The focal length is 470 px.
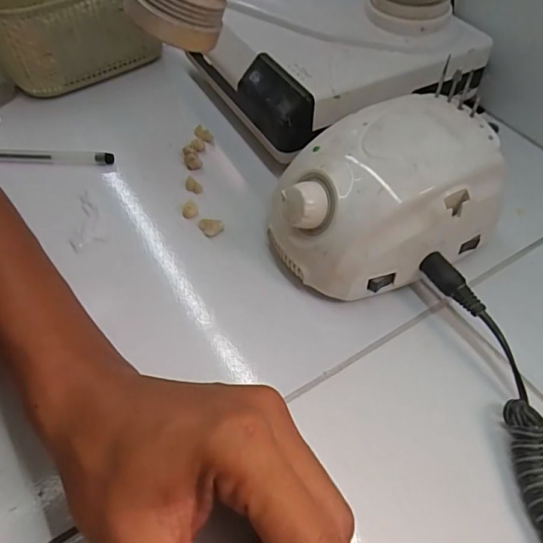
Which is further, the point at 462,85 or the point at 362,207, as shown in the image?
the point at 462,85

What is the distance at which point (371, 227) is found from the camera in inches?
10.66

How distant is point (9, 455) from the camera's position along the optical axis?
0.25m

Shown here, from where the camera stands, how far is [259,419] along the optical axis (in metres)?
0.18

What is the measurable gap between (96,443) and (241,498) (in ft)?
0.21

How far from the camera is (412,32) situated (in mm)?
375

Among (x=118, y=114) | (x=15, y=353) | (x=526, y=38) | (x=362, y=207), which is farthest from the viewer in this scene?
(x=118, y=114)

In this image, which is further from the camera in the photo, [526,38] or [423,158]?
[526,38]

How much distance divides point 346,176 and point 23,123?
1.168 feet

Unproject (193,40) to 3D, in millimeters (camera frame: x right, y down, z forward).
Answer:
(-51, -151, 303)

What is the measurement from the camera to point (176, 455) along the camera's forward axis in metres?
0.17

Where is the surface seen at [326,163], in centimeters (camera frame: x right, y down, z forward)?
(3.4, -6.7, 28.7)

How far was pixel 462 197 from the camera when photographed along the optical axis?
27.7 cm

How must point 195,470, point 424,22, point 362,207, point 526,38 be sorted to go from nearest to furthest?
point 195,470 < point 362,207 < point 424,22 < point 526,38

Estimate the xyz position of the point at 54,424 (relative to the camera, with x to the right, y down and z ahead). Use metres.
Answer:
(-0.092, 0.065, 0.198)

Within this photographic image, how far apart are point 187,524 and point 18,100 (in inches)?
17.01

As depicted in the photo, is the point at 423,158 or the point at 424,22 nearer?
the point at 423,158

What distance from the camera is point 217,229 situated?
346mm

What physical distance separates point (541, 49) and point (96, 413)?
468 mm

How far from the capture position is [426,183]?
0.27 meters

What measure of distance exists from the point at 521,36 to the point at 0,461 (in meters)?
0.51

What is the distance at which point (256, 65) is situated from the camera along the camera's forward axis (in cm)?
37.4

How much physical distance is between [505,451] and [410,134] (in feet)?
0.62
